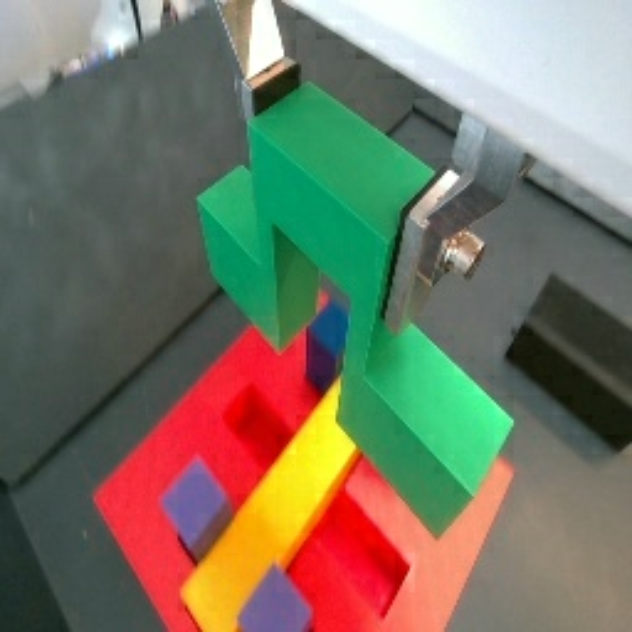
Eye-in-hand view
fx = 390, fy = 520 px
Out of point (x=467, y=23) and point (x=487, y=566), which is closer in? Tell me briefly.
Closer: point (x=467, y=23)
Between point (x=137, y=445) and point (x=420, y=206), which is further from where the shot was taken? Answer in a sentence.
I'd go with point (x=137, y=445).
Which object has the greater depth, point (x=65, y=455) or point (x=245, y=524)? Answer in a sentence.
I'd go with point (x=65, y=455).
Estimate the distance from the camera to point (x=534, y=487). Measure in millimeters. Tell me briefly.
348 mm.
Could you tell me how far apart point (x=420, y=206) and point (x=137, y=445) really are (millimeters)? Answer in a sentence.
It's about 337 mm.
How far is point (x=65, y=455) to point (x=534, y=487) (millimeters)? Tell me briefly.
432 mm
